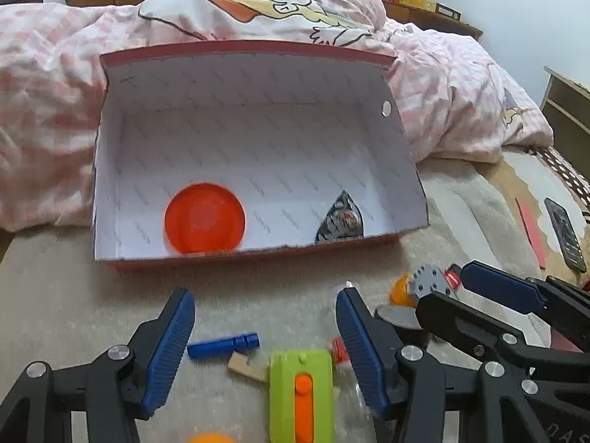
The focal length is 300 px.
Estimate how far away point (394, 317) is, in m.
0.197
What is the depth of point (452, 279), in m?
0.240
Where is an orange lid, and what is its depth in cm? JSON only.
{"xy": [205, 218], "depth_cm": 24.0}
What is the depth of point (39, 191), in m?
0.244
